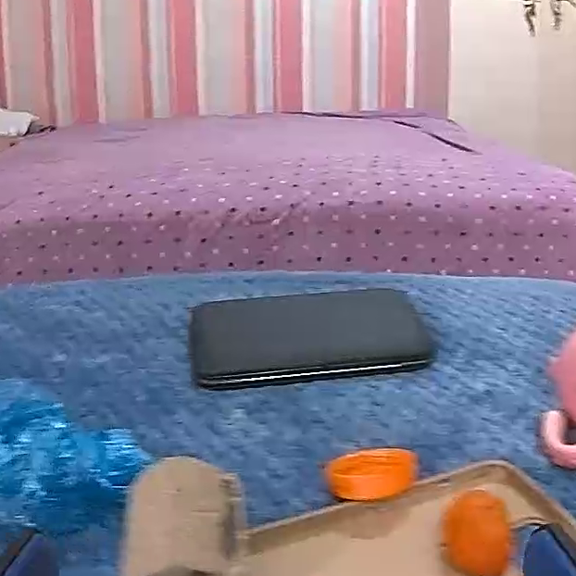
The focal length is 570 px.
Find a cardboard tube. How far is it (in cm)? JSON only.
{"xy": [180, 552], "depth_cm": 18.4}
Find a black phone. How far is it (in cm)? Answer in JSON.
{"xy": [310, 337], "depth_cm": 36.4}
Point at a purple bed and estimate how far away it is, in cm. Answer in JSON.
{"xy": [194, 201], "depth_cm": 95.9}
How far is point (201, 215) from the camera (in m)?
0.948
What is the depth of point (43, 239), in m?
0.947
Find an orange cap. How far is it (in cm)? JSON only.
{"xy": [370, 473], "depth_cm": 25.1}
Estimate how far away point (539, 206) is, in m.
0.947
